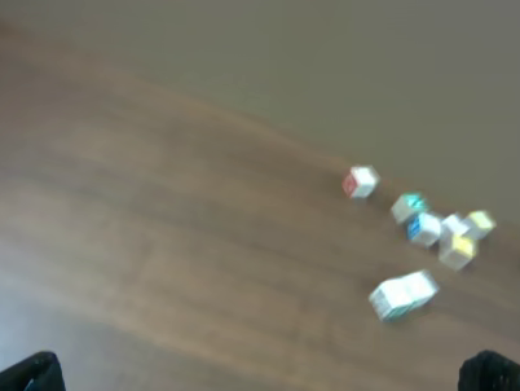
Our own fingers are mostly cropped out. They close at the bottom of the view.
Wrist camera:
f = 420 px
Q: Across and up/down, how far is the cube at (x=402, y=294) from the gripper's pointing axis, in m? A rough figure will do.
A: The gripper should go 0.14 m to the right and 0.19 m down.
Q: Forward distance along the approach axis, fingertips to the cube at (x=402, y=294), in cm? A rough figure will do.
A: 29 cm ahead.
